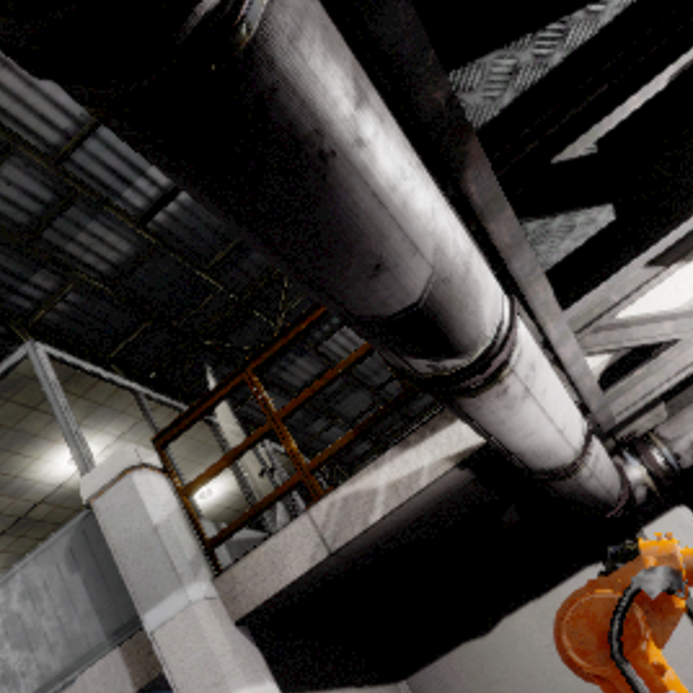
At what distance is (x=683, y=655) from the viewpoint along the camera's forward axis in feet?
25.6

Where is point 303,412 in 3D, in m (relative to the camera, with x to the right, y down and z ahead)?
(-0.83, 1.37, 15.85)

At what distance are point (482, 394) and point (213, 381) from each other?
255 inches

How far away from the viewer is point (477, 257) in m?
2.73

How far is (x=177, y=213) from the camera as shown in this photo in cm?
1031

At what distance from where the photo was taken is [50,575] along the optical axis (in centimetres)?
673

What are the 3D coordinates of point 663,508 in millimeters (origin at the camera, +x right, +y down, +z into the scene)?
(3138, 1653, 8155)

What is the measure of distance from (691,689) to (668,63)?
20.8 ft

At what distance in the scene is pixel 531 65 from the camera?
3.53 metres

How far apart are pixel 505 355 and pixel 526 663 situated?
6.32 meters

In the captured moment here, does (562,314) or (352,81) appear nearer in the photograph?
(352,81)

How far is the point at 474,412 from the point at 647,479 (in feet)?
12.9

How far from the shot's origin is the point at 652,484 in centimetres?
684

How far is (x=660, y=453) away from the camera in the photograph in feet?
22.4

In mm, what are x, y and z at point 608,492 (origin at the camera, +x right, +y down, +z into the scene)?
(1908, 1101, 5990)

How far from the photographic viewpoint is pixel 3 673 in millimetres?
6615

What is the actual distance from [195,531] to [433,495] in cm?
194

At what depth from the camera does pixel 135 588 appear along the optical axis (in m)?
5.96

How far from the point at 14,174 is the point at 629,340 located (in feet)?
21.1
